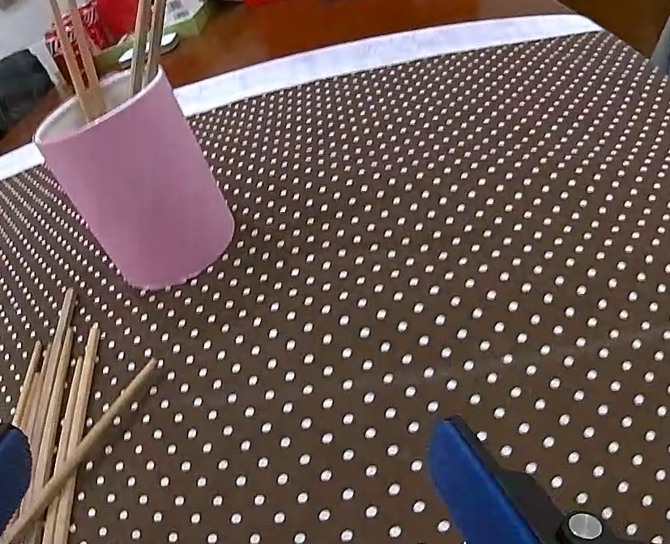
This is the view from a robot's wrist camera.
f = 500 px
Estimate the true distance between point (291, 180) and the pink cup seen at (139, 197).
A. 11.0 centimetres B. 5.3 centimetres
A. 11.0 centimetres

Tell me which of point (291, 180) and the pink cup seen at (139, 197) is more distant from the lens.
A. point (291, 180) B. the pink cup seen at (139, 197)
A. point (291, 180)

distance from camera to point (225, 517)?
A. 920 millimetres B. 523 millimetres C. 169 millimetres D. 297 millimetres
C. 169 millimetres

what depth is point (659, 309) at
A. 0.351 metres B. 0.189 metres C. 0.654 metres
B. 0.189 metres

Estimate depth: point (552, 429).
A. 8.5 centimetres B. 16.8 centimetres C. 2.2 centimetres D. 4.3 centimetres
B. 16.8 centimetres

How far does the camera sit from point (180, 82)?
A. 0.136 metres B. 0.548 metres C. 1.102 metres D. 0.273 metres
B. 0.548 metres

